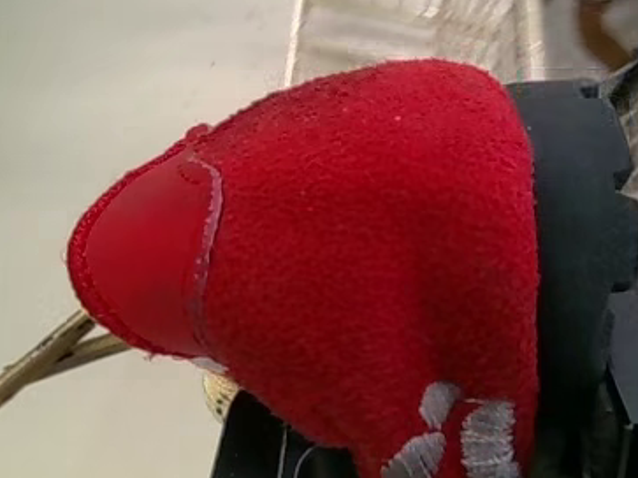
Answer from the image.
distance from camera to the small shoe at 352,257: 0.057 m.
pixel 577,125 depth value: 0.065 m.
Distance (pixel 591,267, the small shoe at 352,257): 0.023 m.
pixel 512,113 depth estimate: 0.061 m.
depth to pixel 359,306: 0.057 m.
